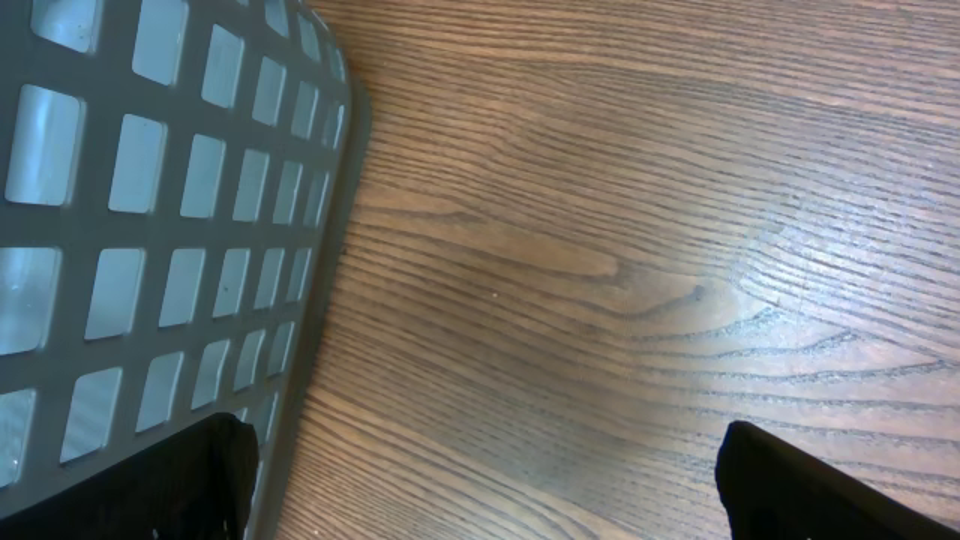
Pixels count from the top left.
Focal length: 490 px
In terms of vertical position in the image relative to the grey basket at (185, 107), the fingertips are further down.
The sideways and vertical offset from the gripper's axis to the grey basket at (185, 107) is 8.5cm to the left and 5.3cm up.
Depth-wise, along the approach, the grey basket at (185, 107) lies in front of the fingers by 7.4cm.
